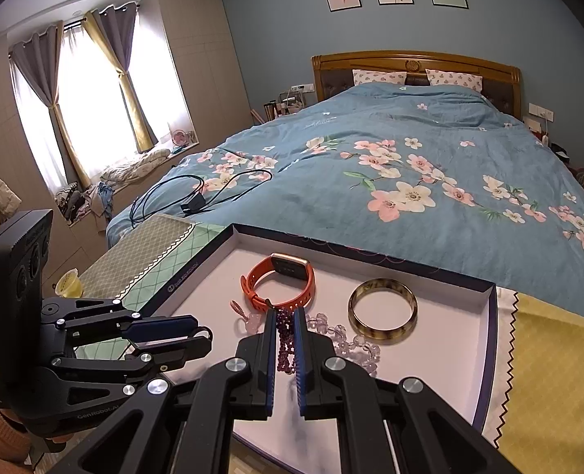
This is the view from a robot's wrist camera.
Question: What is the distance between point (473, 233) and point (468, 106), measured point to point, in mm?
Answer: 1344 mm.

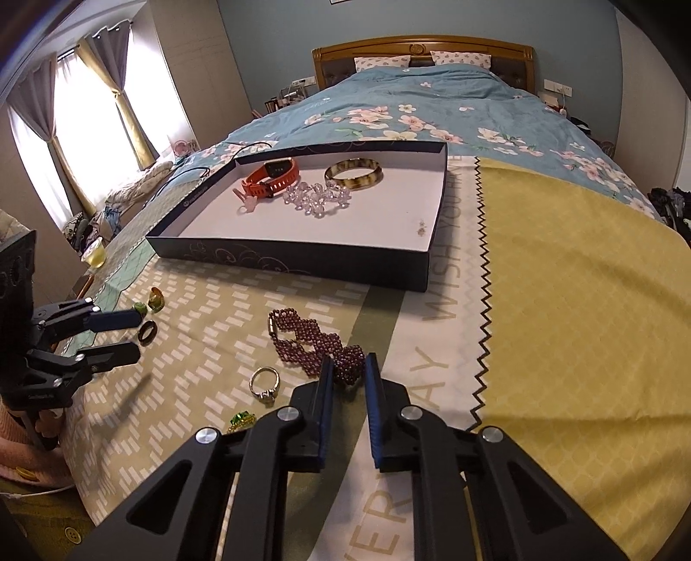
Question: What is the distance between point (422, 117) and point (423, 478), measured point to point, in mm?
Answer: 875 mm.

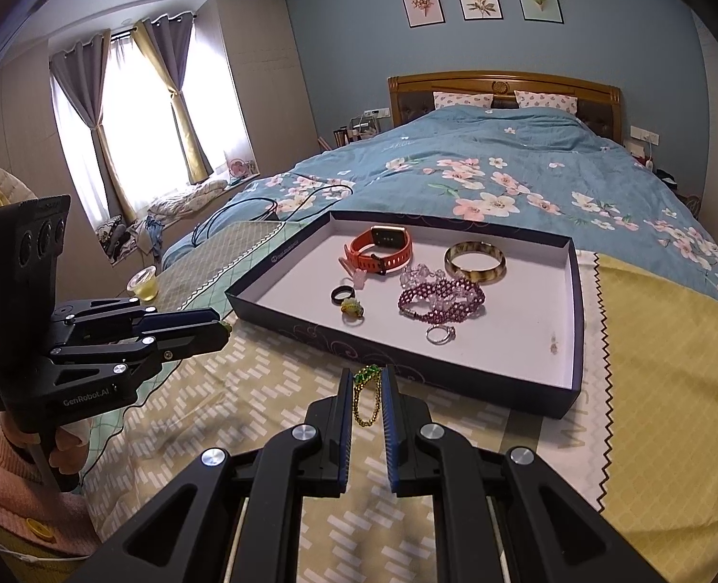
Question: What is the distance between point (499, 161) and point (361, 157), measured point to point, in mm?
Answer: 600 mm.

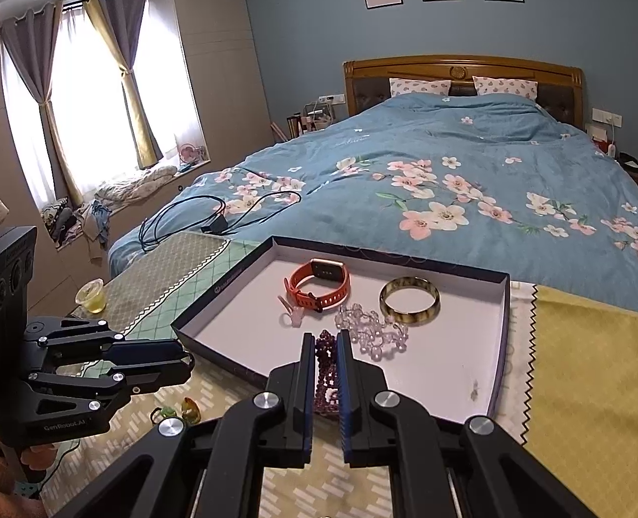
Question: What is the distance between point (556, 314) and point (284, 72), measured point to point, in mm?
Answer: 2918 mm.

